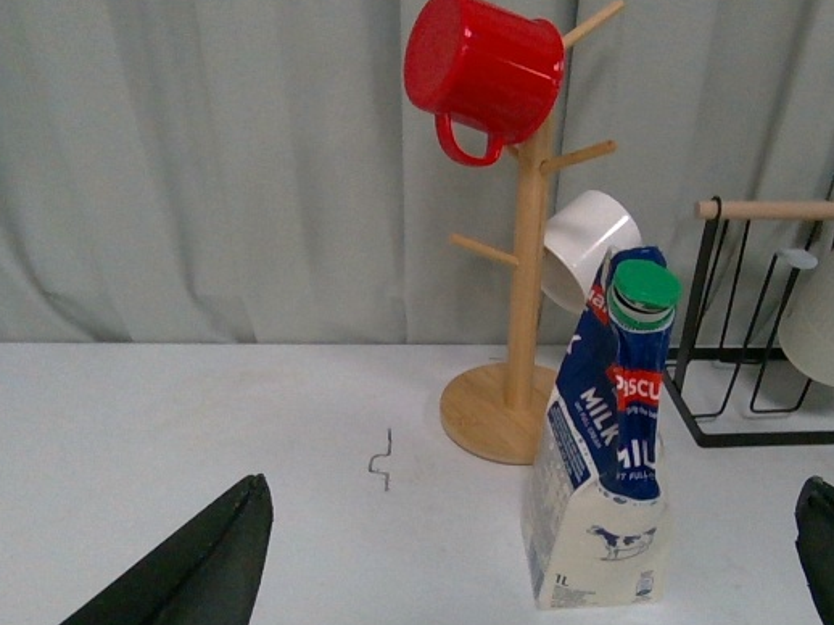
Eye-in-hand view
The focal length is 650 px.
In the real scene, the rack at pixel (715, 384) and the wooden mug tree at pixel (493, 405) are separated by 211 millimeters, point to point.
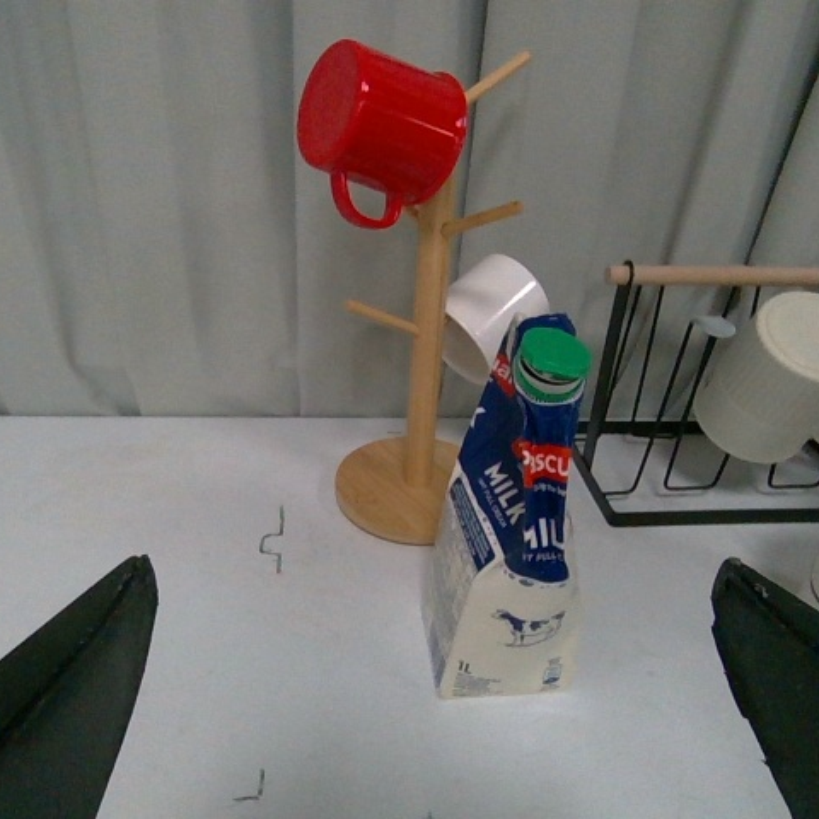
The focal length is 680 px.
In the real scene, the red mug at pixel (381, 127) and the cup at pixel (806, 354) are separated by 290 millimeters, point to point.
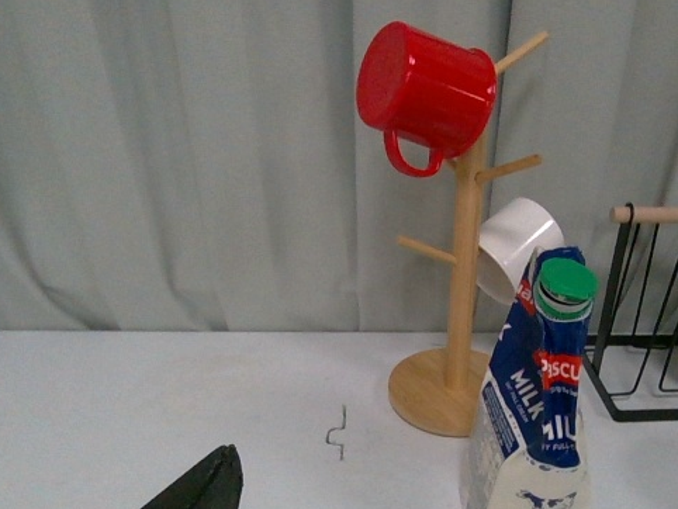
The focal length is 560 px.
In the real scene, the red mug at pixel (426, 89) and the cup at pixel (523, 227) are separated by 157 millimeters, point to point.
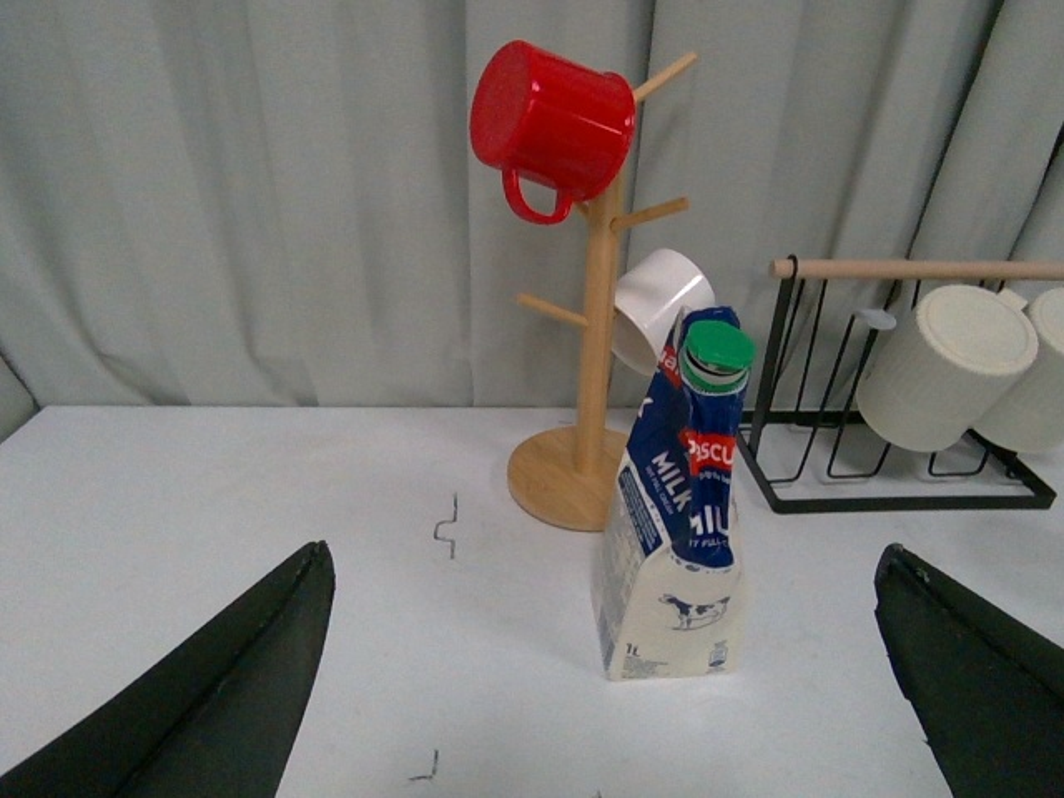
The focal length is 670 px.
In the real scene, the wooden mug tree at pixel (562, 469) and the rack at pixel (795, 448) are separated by 214 millimeters, point to point.
